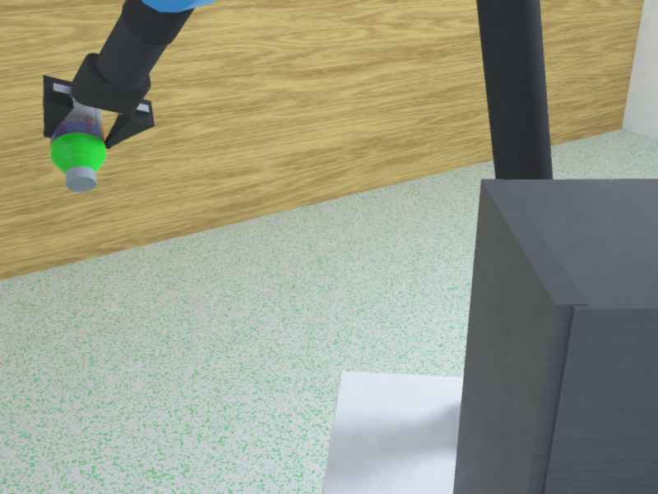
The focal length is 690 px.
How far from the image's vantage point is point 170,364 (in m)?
1.993

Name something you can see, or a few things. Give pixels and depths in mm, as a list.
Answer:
- bottle [79,146]: 716 mm

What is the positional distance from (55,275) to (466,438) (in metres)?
2.237

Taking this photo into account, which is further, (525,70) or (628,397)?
(525,70)

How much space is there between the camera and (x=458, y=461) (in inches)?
23.77

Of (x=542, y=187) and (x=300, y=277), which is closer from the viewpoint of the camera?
(x=542, y=187)

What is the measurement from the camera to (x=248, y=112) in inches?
109.56

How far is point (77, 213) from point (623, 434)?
2.443 m

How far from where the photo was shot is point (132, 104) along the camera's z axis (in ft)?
2.262

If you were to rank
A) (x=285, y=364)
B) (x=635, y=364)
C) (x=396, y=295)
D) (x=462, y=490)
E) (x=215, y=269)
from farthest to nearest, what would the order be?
1. (x=215, y=269)
2. (x=396, y=295)
3. (x=285, y=364)
4. (x=462, y=490)
5. (x=635, y=364)

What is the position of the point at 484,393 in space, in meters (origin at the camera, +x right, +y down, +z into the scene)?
(0.112, 0.105, 0.497)

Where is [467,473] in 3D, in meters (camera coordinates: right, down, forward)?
(0.113, 0.185, 0.563)

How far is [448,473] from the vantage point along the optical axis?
688 millimetres

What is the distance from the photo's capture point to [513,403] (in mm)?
418

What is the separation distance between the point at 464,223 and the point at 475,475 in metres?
2.438

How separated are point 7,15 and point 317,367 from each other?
4.870 ft

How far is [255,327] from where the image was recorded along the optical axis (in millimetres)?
2172

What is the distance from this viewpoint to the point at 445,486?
672mm
